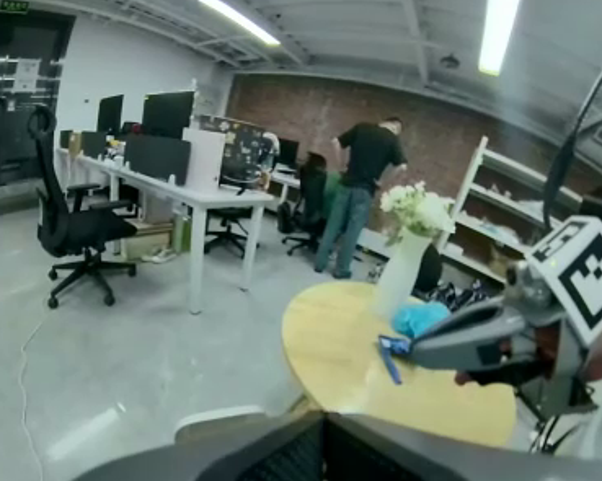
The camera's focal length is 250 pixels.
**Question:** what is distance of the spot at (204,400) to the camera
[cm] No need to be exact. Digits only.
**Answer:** 92

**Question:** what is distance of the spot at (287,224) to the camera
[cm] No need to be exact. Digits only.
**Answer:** 366

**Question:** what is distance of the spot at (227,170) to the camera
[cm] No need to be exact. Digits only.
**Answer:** 146

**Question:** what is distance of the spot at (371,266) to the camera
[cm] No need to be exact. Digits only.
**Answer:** 325

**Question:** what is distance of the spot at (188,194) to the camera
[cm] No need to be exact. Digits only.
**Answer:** 127

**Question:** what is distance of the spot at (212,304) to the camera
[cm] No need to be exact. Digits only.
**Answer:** 163

